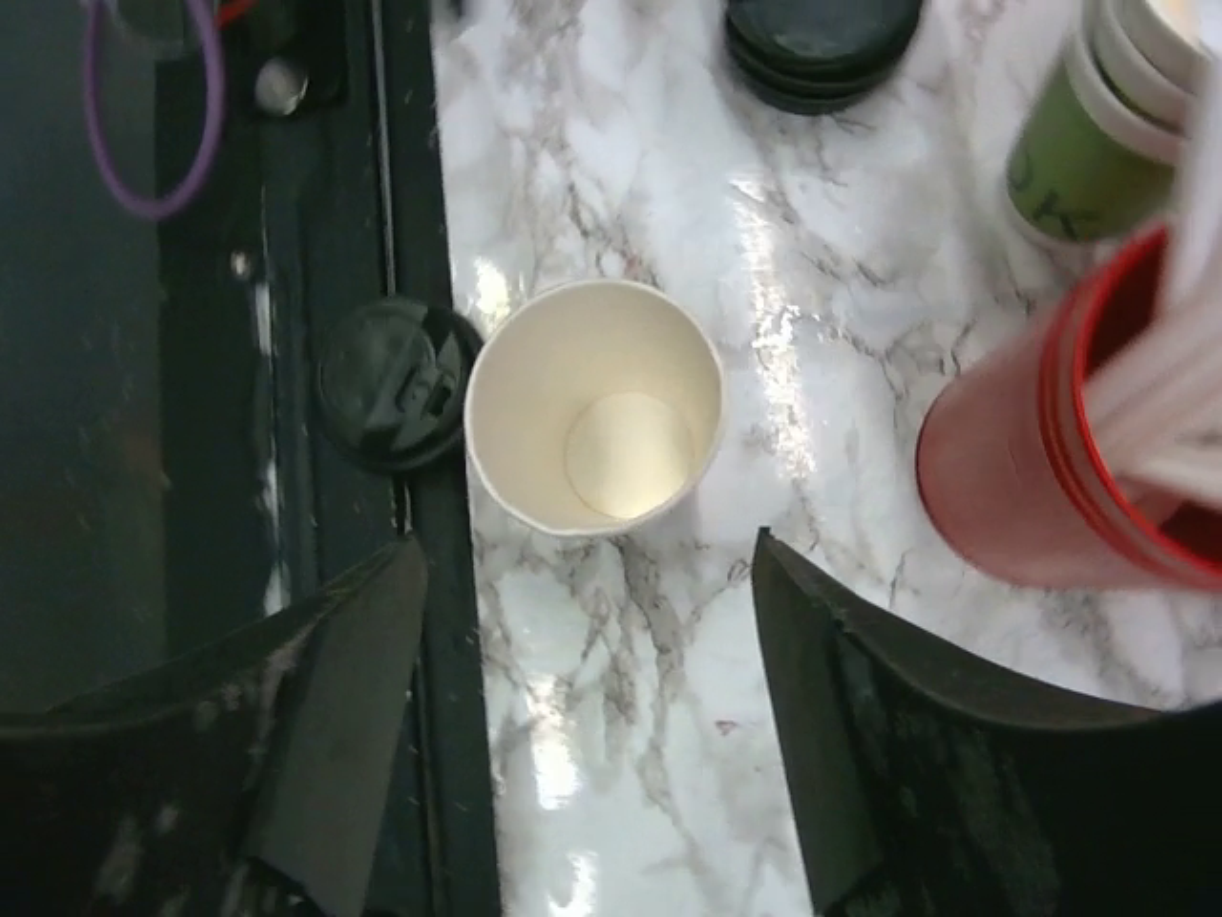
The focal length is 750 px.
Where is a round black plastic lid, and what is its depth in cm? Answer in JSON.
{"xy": [396, 362], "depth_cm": 36.5}
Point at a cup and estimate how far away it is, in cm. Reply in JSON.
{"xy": [596, 411], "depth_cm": 36.1}
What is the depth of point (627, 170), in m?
0.378
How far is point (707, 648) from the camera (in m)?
0.339
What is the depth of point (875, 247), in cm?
35.6
